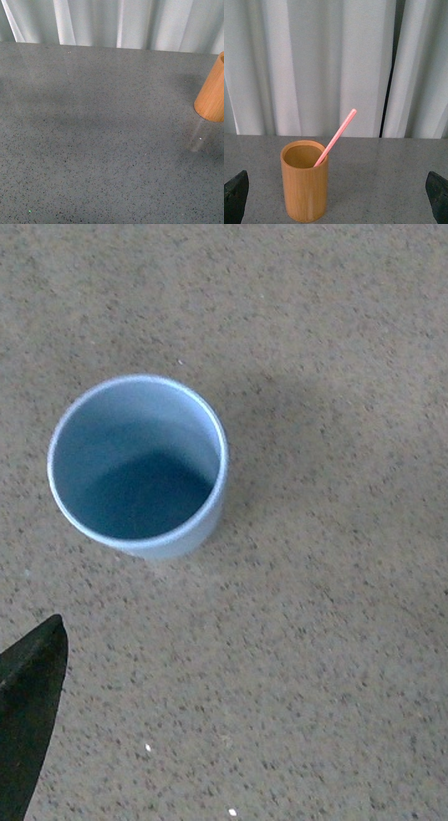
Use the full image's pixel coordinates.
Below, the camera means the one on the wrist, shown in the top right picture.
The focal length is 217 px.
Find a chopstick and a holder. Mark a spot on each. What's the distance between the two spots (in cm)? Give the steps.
Chopstick: pixel (336, 136), depth ≈ 33.5 cm
Holder: pixel (303, 182), depth ≈ 33.6 cm
Offset in the image plane ≈ 8.6 cm
Depth offset = 33.6 - 33.5 = 0.1 cm
Distance = √(offset in the image plane² + depth offset²) = √(8.6² + 0.1²) = 8.6 cm
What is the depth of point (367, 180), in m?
0.490
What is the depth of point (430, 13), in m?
0.471
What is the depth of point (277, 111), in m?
0.635
